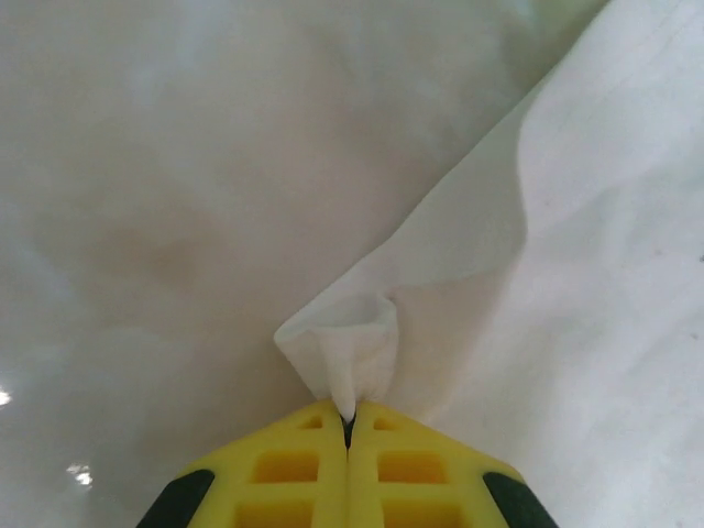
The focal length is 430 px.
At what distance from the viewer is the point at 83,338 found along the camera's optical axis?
0.270ft

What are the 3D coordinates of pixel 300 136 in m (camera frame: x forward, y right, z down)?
(0.093, -0.009, -0.028)

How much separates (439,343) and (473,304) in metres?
0.012

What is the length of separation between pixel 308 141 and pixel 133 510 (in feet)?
0.273

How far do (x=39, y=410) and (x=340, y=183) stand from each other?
74 mm

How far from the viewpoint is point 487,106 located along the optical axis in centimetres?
10.5

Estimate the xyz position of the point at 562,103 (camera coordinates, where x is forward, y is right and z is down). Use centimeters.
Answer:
(10.6, 5.4, -4.1)

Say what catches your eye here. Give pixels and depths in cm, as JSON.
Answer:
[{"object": "white cloth", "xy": [347, 352], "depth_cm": 9.1}]

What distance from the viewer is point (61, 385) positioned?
3.20 inches

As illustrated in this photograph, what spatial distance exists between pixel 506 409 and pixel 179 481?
76mm

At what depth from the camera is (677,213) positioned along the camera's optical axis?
0.378 ft

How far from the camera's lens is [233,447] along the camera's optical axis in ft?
0.232

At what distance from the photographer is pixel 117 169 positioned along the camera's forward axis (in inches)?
3.28

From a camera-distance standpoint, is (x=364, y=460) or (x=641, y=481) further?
(x=641, y=481)

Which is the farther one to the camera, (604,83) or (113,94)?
(604,83)

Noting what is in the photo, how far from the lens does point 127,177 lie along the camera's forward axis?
0.274 feet

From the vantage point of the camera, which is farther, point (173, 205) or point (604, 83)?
point (604, 83)

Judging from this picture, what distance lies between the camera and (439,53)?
10.1 cm
